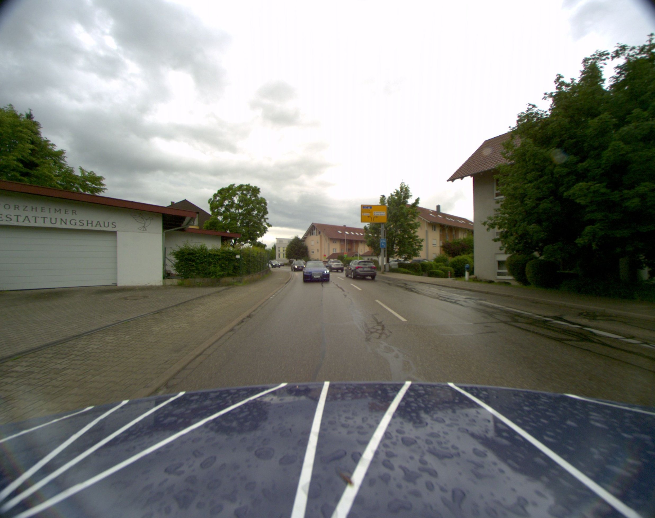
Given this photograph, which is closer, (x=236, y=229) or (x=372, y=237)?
(x=236, y=229)

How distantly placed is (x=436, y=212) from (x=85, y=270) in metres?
57.1

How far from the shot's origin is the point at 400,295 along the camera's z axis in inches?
436

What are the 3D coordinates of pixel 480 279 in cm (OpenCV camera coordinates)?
(1115, 146, 1748)

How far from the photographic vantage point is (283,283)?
631 inches

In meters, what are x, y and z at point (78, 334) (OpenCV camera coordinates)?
(-5.29, 1.61, 5.11)

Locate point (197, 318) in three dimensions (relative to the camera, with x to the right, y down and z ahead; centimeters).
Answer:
(-366, 166, 677)

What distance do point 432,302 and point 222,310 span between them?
7433mm

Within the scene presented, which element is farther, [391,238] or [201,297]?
[391,238]

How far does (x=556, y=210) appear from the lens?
28.1 ft

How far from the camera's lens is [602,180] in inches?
291

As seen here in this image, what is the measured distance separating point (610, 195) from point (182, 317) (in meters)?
13.0

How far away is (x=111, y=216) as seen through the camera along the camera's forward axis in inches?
421

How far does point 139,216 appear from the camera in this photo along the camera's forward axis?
11242mm

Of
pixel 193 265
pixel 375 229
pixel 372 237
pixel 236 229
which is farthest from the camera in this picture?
pixel 372 237

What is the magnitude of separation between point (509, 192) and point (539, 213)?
2.81 m

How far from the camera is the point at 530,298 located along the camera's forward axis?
975 cm

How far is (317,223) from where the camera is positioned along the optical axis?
7325 centimetres

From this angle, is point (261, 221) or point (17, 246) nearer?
point (17, 246)

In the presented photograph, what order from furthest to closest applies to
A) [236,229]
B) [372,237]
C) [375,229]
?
[372,237]
[375,229]
[236,229]

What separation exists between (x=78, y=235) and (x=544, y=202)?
63.3ft

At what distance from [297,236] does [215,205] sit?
49.2 meters

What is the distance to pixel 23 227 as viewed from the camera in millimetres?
9192
